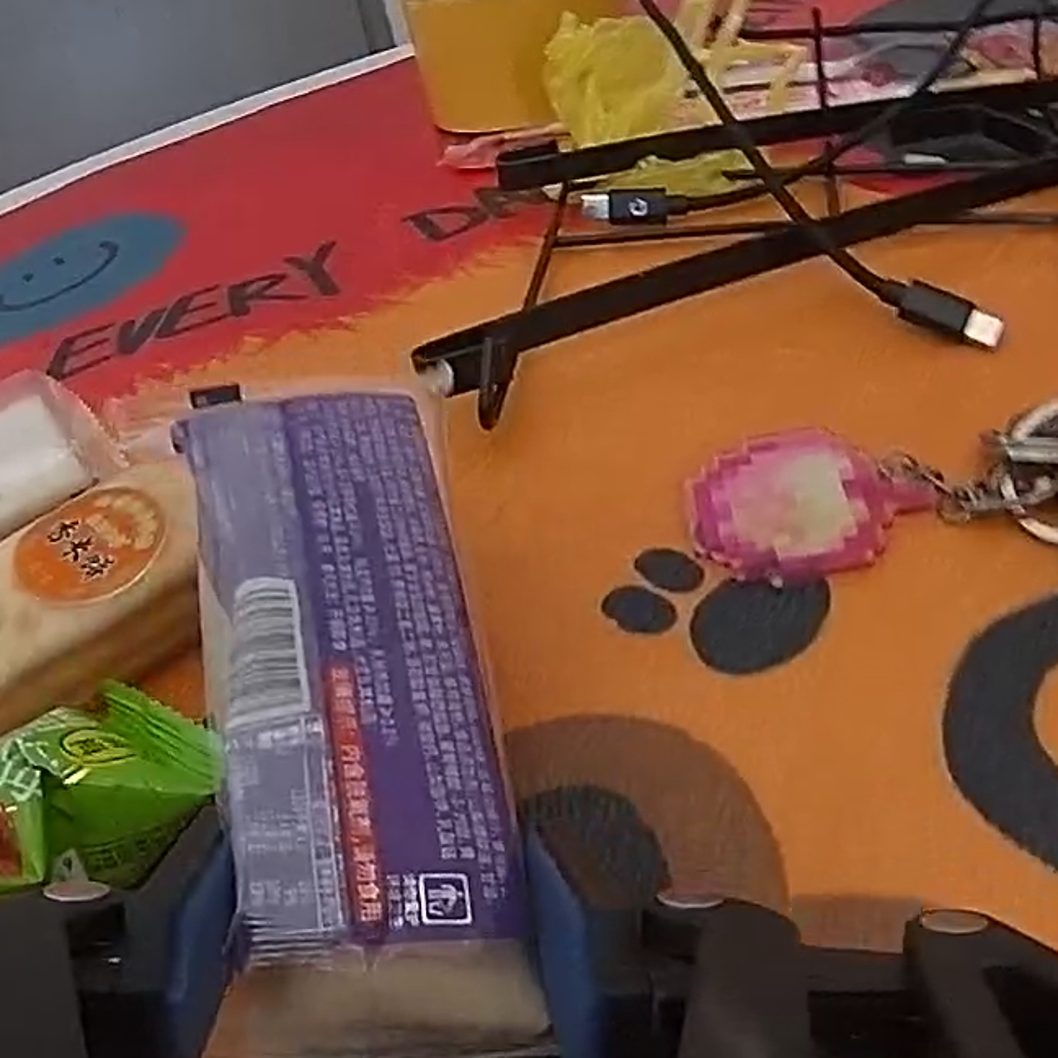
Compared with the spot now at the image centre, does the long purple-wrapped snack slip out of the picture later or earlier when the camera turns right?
Earlier

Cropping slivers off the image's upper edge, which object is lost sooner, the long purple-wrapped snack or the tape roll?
The tape roll

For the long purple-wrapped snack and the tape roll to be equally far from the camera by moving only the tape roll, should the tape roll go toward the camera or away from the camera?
Toward the camera

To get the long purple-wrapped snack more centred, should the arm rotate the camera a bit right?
No

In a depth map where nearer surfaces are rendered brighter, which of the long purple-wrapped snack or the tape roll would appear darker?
The tape roll

